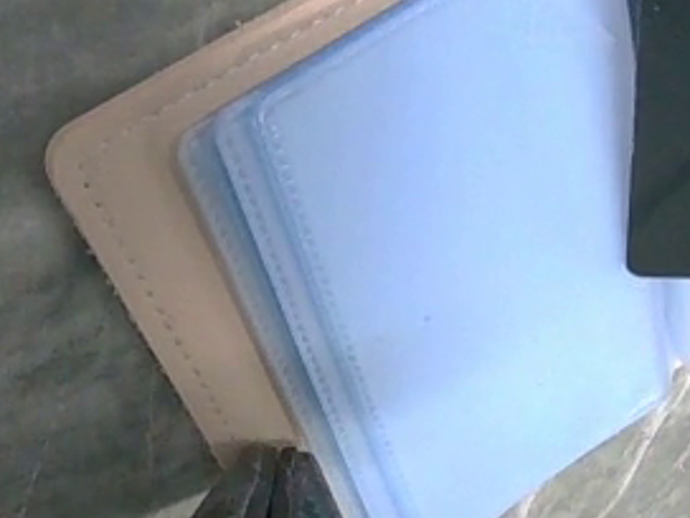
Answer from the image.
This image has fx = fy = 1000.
the point at column 338, row 483 camera depth:
15.2 cm
more distant of the point at column 475, row 196 / the point at column 186, row 163:
the point at column 475, row 196
3D dist the point at column 526, row 465 to the point at column 427, row 184:
6.1 cm
